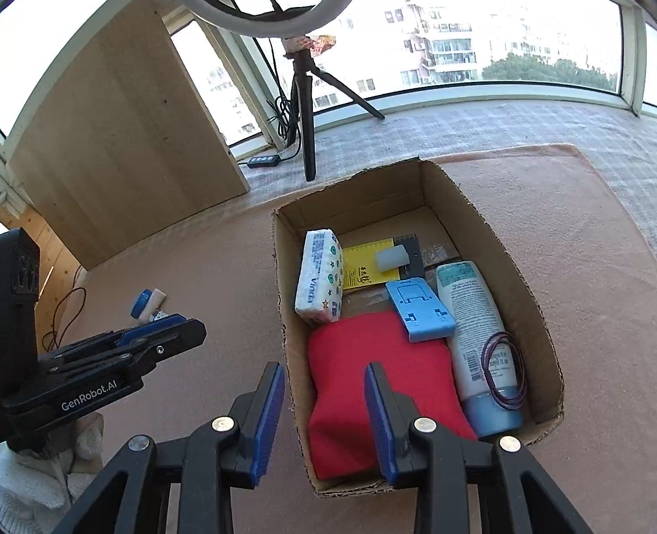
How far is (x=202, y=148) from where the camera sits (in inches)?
15.75

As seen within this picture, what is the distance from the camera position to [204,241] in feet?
1.375

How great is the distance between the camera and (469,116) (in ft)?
1.348

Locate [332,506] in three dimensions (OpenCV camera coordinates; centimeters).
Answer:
(0.4, 18.8, 16.9)

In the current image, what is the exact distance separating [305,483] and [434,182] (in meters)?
0.302

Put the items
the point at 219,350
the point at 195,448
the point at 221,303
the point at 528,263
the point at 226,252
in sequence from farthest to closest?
the point at 226,252 > the point at 221,303 > the point at 219,350 > the point at 528,263 > the point at 195,448

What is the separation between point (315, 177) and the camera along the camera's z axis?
1.368 feet

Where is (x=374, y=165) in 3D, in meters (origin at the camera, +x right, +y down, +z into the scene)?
(0.066, -0.148, 0.394)

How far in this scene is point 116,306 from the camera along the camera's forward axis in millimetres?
427

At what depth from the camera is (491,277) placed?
0.207m

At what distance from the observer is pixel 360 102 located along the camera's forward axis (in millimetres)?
428

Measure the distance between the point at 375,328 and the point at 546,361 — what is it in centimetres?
12.7

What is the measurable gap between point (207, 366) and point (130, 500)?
0.885ft

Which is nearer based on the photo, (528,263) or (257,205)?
(528,263)

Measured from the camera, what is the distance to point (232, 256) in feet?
1.227

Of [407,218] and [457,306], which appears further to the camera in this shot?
[407,218]

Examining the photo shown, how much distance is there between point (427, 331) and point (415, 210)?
0.164 meters

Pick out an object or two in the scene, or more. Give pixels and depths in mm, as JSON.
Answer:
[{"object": "open cardboard box", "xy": [527, 297], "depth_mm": 162}, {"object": "white lotion tube", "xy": [475, 326], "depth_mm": 187}, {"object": "yellow card", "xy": [365, 263], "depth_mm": 282}, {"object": "tissue pack", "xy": [319, 276], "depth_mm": 226}, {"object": "wooden panel", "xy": [126, 150], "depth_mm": 383}, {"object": "red pouch", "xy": [345, 384], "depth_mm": 172}]
